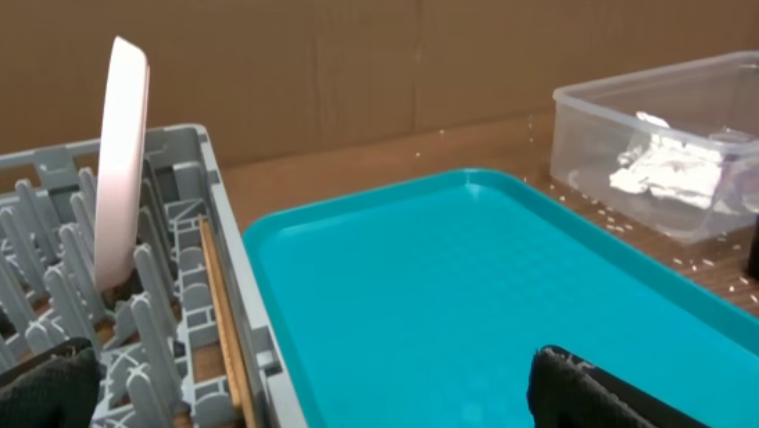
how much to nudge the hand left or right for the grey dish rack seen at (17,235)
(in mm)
left 237 millimeters
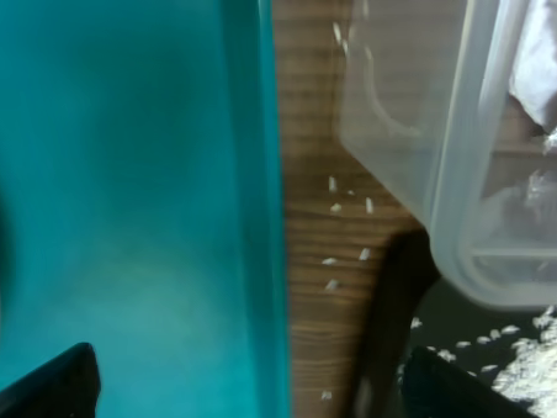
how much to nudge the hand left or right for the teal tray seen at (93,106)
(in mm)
left 60 millimeters
